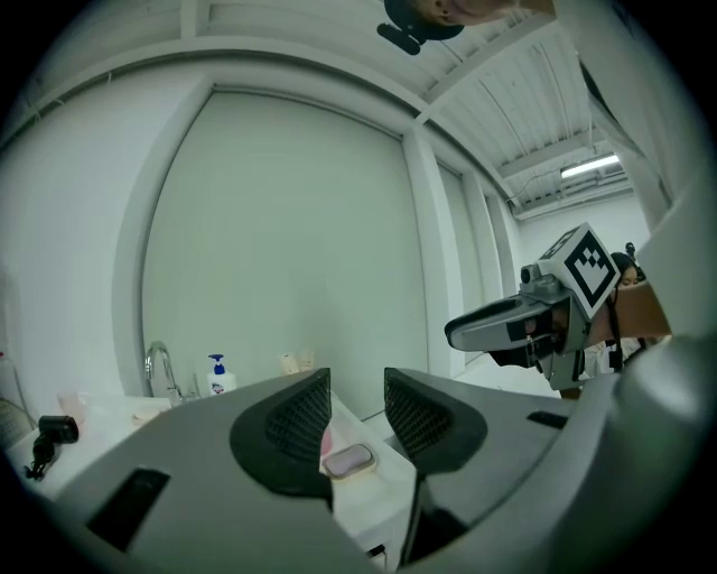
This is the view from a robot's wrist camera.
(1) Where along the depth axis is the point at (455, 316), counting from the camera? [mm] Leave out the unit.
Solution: 1080
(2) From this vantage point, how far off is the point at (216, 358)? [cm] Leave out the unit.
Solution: 39.2
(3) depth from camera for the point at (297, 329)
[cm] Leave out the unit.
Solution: 73.2
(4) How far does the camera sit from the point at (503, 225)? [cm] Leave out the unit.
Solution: 212.7
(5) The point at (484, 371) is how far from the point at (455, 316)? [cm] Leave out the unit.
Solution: 60.0
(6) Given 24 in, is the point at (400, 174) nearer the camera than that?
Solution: No.
